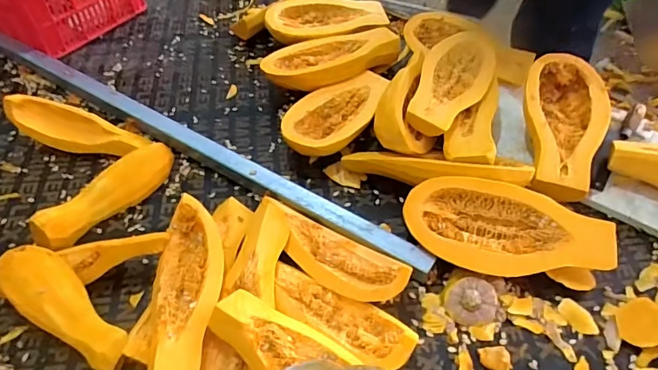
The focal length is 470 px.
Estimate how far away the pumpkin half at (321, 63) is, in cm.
115.8
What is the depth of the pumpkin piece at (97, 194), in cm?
91.0
